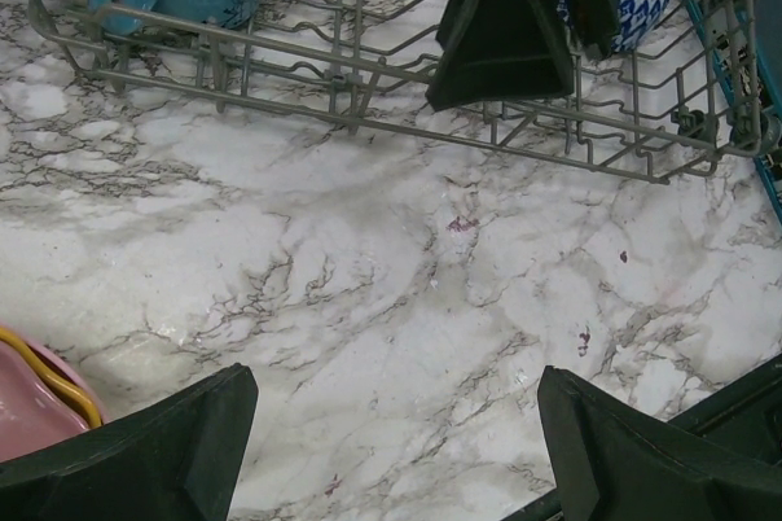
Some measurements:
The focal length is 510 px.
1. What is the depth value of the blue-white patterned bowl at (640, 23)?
About 0.405 metres
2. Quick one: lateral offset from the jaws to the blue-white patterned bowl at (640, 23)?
Right 0.186 metres
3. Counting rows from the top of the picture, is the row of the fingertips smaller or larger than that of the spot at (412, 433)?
Smaller
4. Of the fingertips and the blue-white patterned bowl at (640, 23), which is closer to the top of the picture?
The blue-white patterned bowl at (640, 23)
